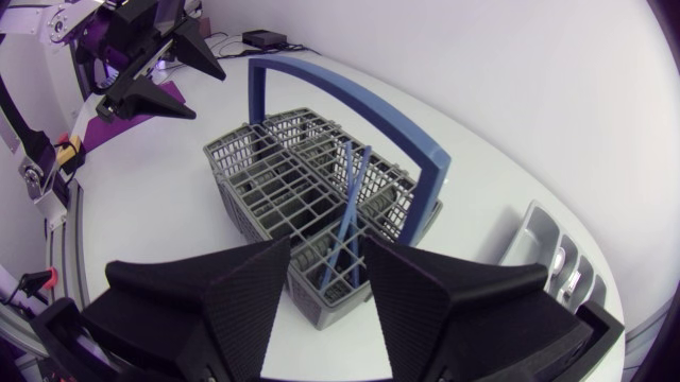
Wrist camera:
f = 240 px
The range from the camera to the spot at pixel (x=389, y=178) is 24 cm.
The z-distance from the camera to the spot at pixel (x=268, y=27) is 106 cm.
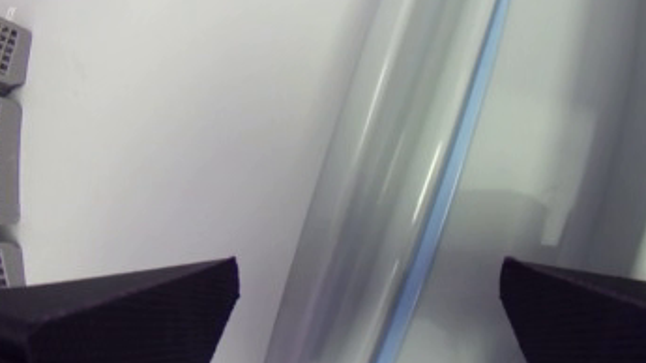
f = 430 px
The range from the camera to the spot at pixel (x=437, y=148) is 14 cm.
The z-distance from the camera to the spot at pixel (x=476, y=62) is 14 cm.
